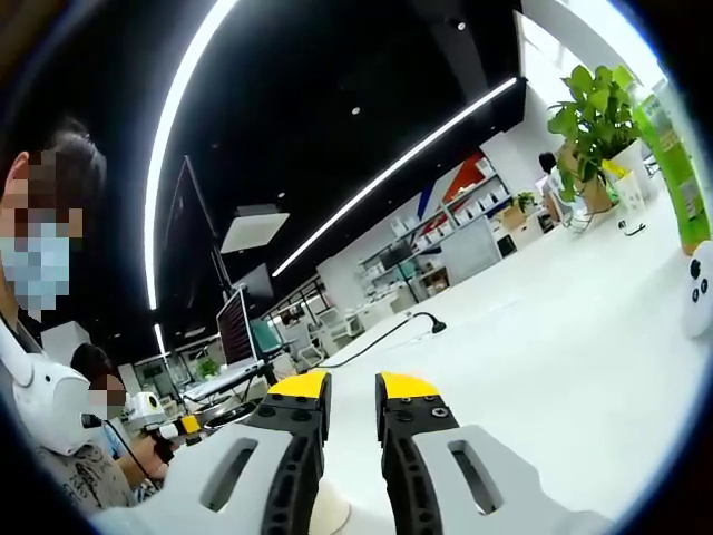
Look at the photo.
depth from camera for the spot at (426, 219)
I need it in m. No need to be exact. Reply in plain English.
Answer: The depth is 5.0 metres.
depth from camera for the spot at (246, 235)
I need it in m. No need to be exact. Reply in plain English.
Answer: The depth is 3.2 metres.
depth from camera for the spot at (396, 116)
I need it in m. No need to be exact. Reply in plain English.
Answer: The depth is 2.8 metres.
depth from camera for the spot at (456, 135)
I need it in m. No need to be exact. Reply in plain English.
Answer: The depth is 3.7 metres.
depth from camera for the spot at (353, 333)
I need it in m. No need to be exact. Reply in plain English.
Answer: The depth is 3.7 metres.
